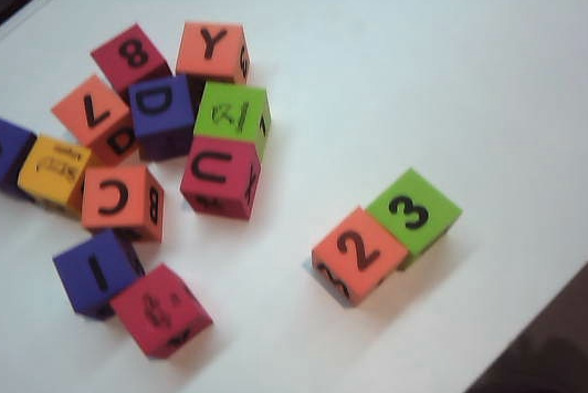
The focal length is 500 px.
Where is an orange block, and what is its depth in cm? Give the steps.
Pixel: (359, 254)
Endpoints: (333, 231), (381, 279)
Size in the image = sqrt((381 - 333)^2 + (279 - 231)^2) = 68 px
True size ≈ 4.9 cm
Distance from the camera = focal length * true size / size in the image = 500 * 4.9 / 68 = 36.0 cm
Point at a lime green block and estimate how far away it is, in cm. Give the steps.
Pixel: (234, 111)
Endpoints: (199, 108), (268, 126)
Size in the image = sqrt((268 - 199)^2 + (126 - 108)^2) = 71 px
True size ≈ 6.0 cm
Distance from the camera = focal length * true size / size in the image = 500 * 6.0 / 71 = 42.3 cm
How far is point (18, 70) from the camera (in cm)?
50.3
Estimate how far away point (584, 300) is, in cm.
111.3
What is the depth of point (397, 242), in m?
0.36
